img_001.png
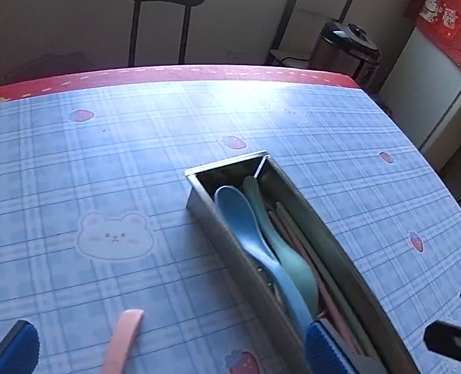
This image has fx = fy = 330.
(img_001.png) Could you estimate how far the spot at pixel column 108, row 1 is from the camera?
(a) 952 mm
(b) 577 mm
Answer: (a)
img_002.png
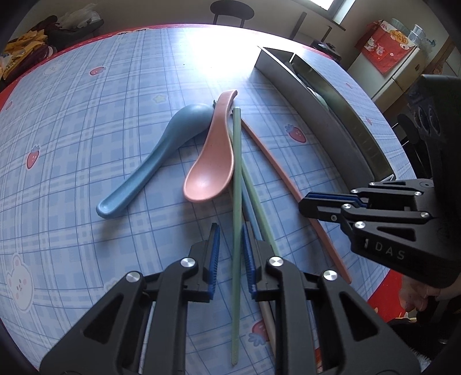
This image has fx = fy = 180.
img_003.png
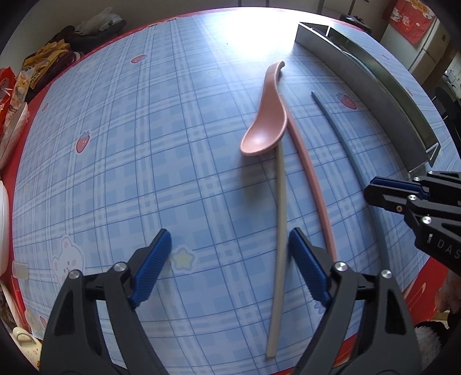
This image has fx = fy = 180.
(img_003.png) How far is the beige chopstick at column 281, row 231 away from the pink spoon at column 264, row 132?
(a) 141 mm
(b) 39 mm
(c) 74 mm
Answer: (c)
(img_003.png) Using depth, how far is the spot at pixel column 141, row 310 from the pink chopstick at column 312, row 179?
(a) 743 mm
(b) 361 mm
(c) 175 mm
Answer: (c)
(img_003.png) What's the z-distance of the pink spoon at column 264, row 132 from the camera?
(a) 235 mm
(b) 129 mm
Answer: (b)
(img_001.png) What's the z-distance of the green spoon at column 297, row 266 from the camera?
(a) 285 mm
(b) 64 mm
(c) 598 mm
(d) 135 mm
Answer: (a)
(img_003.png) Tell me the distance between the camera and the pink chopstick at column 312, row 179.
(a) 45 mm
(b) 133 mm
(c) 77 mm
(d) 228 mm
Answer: (b)
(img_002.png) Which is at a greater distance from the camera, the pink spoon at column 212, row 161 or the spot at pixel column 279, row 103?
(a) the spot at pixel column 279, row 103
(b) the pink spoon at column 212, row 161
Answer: (a)
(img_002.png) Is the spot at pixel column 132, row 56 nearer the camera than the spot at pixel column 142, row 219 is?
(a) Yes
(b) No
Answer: (b)
